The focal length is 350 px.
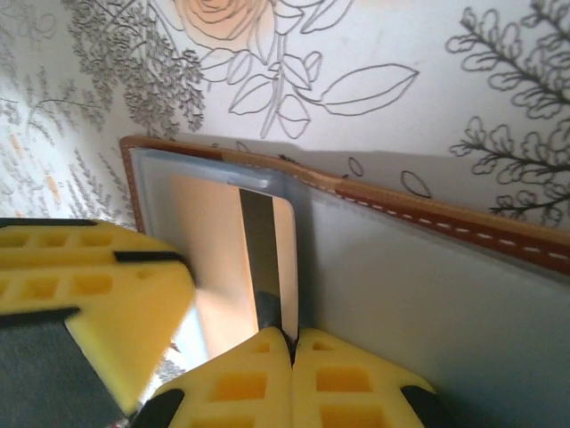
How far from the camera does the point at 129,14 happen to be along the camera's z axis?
10.6 cm

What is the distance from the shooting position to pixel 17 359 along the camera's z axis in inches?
3.00

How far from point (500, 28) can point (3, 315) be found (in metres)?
0.110

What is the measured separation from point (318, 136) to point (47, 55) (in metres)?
0.151

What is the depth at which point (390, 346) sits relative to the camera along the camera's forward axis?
83 mm

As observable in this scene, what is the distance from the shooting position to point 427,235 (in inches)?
2.66

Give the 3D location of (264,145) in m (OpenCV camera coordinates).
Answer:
(-0.006, -0.017, 0.089)

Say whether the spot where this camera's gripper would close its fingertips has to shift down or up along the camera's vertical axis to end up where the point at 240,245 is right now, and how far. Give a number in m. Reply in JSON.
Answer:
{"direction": "up", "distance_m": 0.026}

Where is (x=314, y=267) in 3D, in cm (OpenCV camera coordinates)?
(0.7, 1.4, 9.0)

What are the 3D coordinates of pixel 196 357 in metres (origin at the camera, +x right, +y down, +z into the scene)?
(-0.044, 0.069, 0.167)

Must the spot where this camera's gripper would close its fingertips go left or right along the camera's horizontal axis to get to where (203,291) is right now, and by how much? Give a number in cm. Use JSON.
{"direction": "left", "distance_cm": 3.2}

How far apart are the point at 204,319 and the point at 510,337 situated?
0.353ft

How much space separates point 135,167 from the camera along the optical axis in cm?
13.2

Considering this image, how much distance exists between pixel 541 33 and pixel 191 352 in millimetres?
173

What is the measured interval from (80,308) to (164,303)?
0.97 inches

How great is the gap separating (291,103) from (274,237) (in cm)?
3.2

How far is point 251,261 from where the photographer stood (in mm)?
98

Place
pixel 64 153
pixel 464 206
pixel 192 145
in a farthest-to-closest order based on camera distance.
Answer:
pixel 64 153 → pixel 192 145 → pixel 464 206

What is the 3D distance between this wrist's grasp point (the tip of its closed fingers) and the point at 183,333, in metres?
0.091

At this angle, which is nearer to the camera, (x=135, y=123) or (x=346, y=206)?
(x=346, y=206)

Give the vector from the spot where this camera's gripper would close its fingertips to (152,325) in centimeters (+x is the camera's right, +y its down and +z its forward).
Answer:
(-4.0, -0.4, 0.7)

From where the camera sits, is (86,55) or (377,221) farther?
(86,55)

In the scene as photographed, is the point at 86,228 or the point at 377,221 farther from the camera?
the point at 86,228

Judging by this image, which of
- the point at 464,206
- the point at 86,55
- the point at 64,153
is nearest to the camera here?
the point at 464,206

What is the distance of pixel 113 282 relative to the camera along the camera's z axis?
0.095 m

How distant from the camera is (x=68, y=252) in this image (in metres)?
0.106

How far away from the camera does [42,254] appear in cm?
10.4
